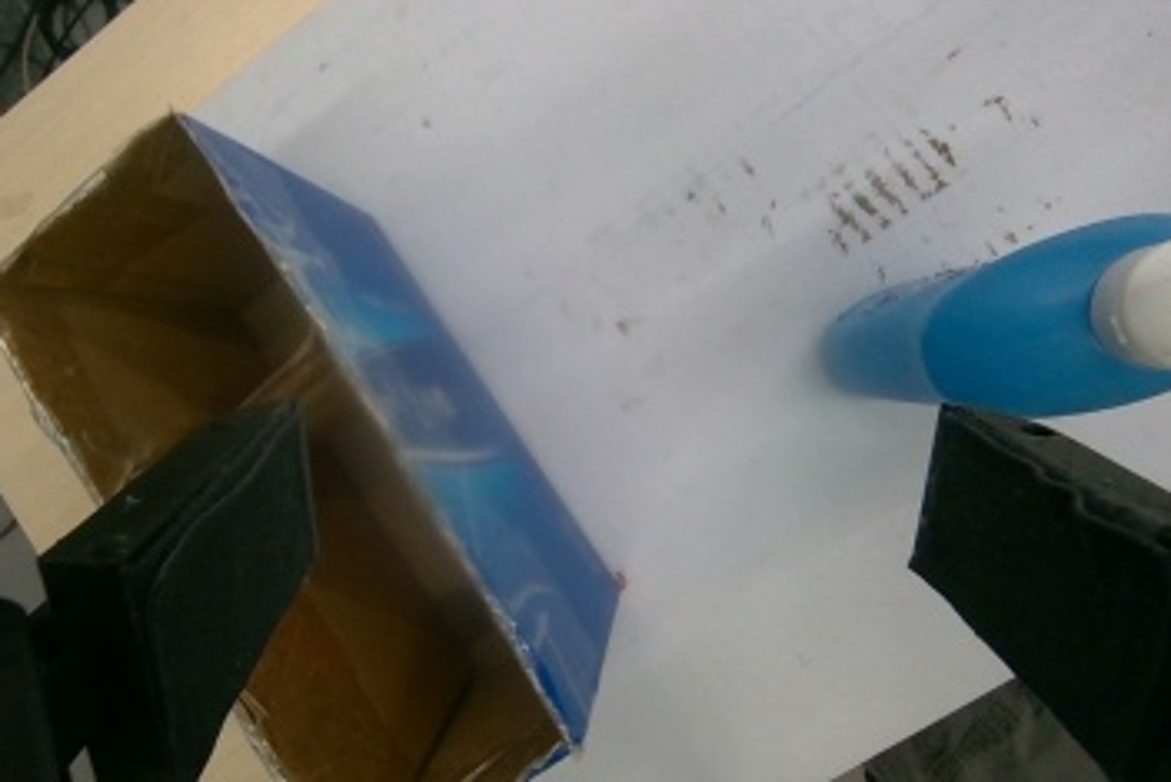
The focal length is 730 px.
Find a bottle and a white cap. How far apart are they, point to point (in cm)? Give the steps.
Bottle: pixel (1059, 331), depth: about 19.5 cm
White cap: pixel (1169, 297), depth: about 17.6 cm
Difference across the image: about 1.5 cm
Depth difference = 19.5 - 17.6 = 1.9 cm
Distance = sqrt(difference across the image^2 + depth difference^2) = sqrt(1.5^2 + 1.9^2) = 2.4 cm
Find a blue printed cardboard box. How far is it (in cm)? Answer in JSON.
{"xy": [207, 291], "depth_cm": 36.7}
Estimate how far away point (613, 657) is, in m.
0.387
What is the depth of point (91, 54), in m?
0.445
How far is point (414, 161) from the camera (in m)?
0.398
